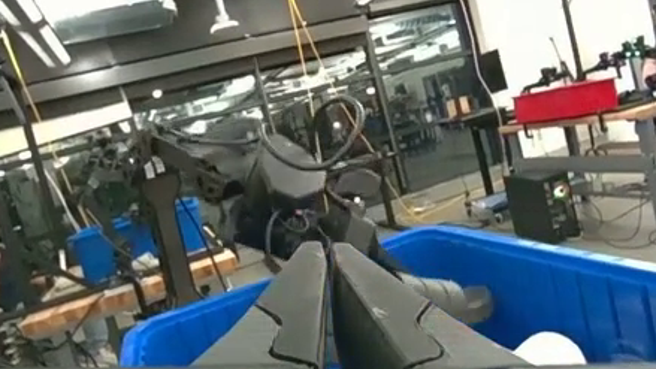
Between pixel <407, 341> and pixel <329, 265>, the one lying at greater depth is pixel <329, 265>.
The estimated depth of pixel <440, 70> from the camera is 5.3 meters.
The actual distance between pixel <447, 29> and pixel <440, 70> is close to 0.5 meters.
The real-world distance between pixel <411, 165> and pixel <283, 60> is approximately 1.7 meters.
